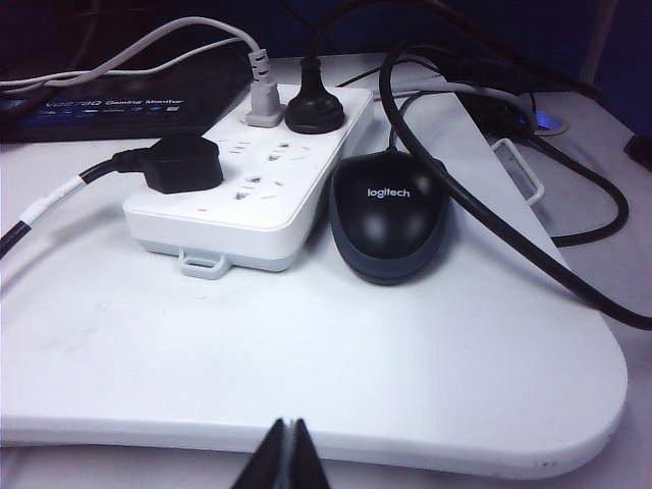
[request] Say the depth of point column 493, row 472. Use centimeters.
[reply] Looks like 15.5 cm.
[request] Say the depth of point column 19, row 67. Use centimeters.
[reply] Looks like 46.3 cm.
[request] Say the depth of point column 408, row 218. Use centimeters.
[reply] Looks like 20.8 cm.
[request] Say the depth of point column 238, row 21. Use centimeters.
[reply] Looks like 50.0 cm.
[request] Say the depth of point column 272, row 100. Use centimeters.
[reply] Looks like 29.1 cm.
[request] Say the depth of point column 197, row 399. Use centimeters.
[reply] Looks like 17.1 cm.
